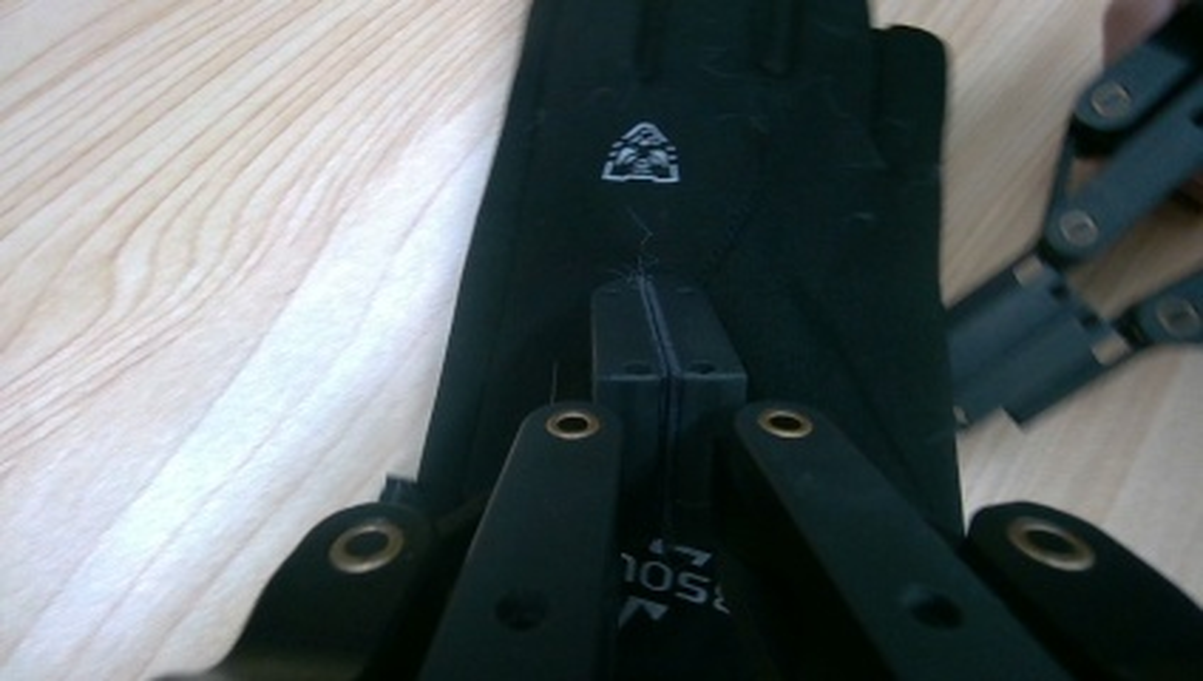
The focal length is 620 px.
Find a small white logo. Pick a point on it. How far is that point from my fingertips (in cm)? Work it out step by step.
Where the fingertips would meet: at (656, 351), depth ~ 11.2 cm
Small white logo: at (639, 160), depth ~ 13.1 cm
Forward = object depth - fingertip depth = 13.1 - 11.2 = 1.9 cm
Right of the fingertips ~ -0.2 cm
Down from the fingertips ~ -4.0 cm
Distance = sqrt(forward**2 + right**2 + down**2) = sqrt(1.9**2 + (-0.2)**2 + (-4.0)**2) = 4.4 cm
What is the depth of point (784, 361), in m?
0.11
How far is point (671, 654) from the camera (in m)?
0.09
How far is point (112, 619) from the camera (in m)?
0.11
